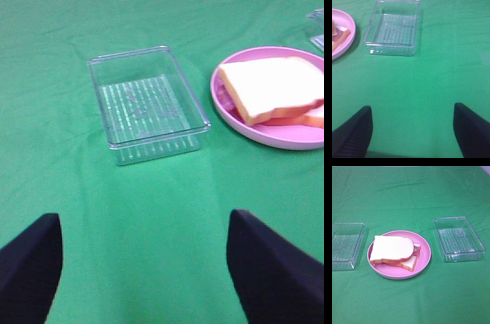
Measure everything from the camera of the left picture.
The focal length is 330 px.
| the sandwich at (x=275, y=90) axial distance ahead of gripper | 35 centimeters. |
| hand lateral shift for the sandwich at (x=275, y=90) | Right: 19 centimeters. |
